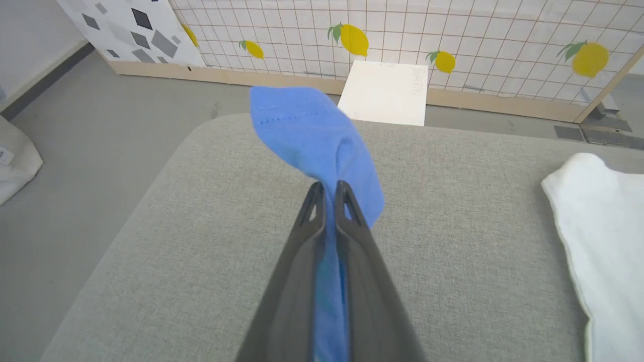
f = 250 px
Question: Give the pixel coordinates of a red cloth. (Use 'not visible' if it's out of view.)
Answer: not visible

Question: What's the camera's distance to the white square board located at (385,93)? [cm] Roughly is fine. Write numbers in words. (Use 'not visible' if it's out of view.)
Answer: sixty-seven centimetres

